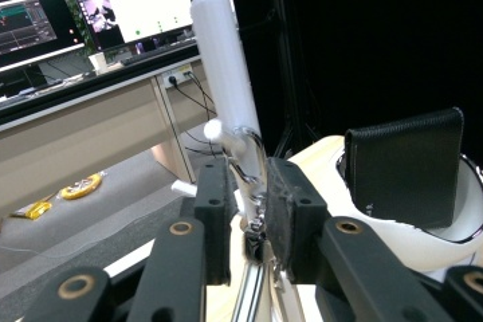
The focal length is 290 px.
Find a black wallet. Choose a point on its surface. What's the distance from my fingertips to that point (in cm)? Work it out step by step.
Where the fingertips would meet: at (249, 180), depth: about 11.4 cm
Black wallet: at (400, 164), depth: about 24.2 cm
Ahead = object depth - fingertip depth = 24.2 - 11.4 = 12.8 cm
Right of the fingertips: about 13.8 cm
Down from the fingertips: about -0.5 cm
Distance = sqrt(ahead^2 + right^2 + down^2) = sqrt(12.8^2 + 13.8^2 + (-0.5)^2) = 18.8 cm
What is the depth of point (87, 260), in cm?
144.4
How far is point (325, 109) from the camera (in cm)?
132.1
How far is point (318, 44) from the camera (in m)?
1.163
